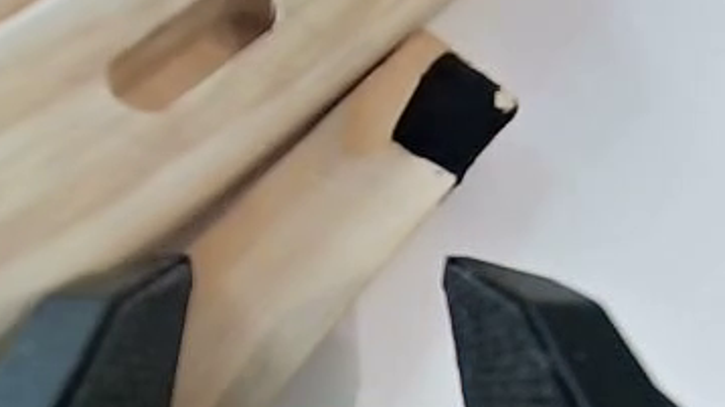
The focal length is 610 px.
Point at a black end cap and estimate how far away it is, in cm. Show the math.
Pixel: (452, 114)
Opposite edges: (415, 91), (487, 144)
Apparent size = √((487 - 415)² + (144 - 91)²) = 89 px
True size ≈ 1.6 cm
Depth = focal length · true size / apparent size = 610 · 1.6 / 89 = 11.0 cm
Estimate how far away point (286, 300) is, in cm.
10.1
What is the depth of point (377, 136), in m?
0.111
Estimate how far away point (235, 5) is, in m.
0.103
